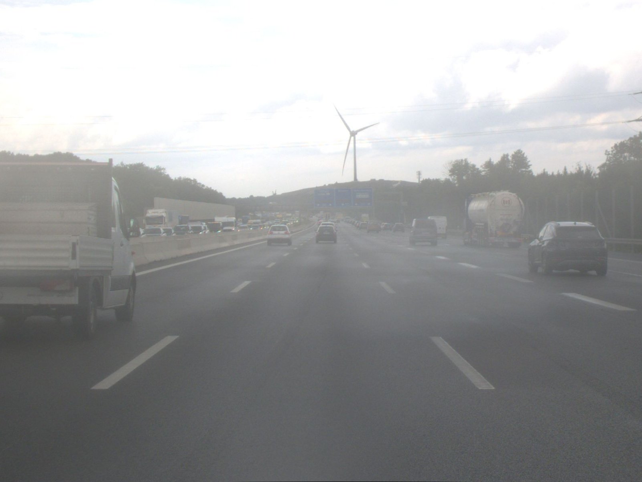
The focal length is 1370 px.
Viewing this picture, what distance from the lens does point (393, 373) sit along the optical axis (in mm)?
13670

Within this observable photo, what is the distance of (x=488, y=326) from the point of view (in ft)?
65.4

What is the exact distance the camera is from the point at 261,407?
11.0 metres

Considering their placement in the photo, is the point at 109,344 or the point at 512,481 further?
the point at 109,344

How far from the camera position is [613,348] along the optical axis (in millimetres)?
16641

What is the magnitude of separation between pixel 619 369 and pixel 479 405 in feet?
10.4

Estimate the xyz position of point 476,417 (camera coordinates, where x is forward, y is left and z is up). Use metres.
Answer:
(10.42, -1.18, -1.33)

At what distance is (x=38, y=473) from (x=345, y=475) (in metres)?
1.82

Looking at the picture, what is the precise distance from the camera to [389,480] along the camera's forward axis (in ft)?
26.3

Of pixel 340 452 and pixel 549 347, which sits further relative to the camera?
pixel 549 347

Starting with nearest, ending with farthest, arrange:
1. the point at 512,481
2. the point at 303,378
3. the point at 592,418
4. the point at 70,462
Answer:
the point at 512,481 < the point at 70,462 < the point at 592,418 < the point at 303,378

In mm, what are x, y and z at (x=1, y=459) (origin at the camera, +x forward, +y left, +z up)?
(8612, 1989, -1351)

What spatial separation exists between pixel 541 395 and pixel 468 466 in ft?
12.6

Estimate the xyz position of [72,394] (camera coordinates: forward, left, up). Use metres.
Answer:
(12.18, 2.20, -1.34)

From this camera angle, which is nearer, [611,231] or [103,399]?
[103,399]

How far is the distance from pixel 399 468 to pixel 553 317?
13.8 metres

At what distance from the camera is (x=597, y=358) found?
15.3m

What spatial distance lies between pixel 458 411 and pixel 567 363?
170 inches

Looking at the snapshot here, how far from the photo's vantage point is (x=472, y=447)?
9.20 m

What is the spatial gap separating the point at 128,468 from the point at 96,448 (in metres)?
0.89

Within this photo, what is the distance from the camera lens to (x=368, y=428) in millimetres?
10039

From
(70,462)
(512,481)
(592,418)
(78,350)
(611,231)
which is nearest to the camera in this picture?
(512,481)

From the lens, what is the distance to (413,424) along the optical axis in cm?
1023
